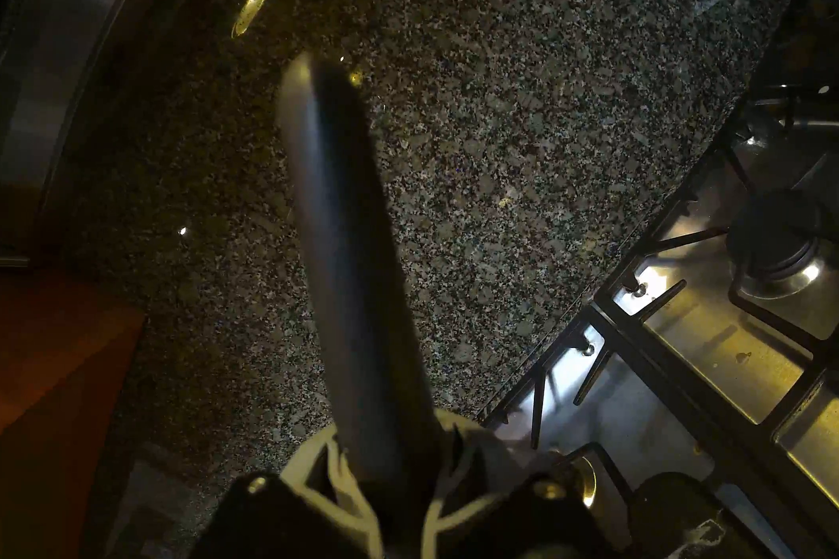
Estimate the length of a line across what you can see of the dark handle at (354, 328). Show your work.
True size ≈ 2.1 cm
Opposite edges: (319, 337), (411, 315)
Apparent size = √((411 − 319)² + (337 − 315)²) = 95 px
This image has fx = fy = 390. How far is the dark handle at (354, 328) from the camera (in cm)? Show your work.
Depth = focal length × true size ÷ apparent size = 390 × 2.1 ÷ 95 = 8.6 cm
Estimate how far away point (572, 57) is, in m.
0.380
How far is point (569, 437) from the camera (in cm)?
35.1
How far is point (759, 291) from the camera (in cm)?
25.8
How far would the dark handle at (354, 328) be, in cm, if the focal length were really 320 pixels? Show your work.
Depth = focal length × true size ÷ apparent size = 320 × 2.1 ÷ 95 = 7.1 cm
